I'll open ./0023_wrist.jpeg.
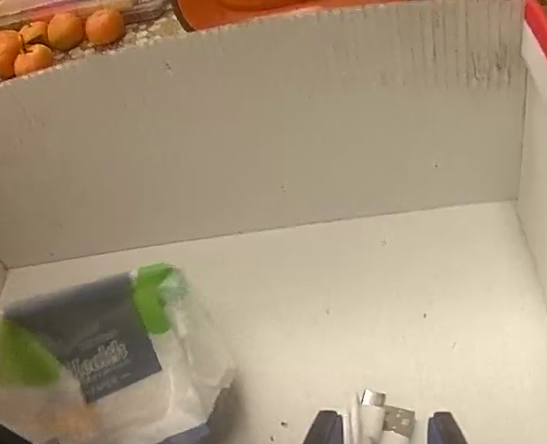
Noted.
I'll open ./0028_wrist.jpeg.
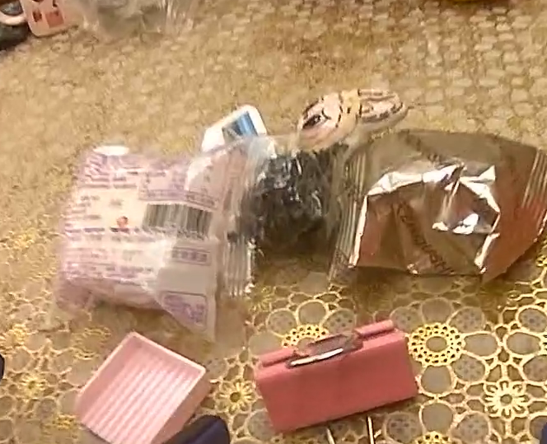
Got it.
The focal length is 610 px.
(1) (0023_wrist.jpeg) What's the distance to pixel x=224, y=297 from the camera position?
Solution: 28.2 cm
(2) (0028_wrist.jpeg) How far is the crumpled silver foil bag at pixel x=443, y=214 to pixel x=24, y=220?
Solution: 24.8 cm
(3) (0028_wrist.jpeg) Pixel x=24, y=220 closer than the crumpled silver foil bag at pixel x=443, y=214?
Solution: no
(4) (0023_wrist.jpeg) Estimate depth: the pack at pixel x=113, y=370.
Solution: 21.1 cm
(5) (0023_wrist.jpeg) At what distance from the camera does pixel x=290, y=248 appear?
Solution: 29.4 cm
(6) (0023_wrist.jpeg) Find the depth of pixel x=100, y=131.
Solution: 26.6 cm
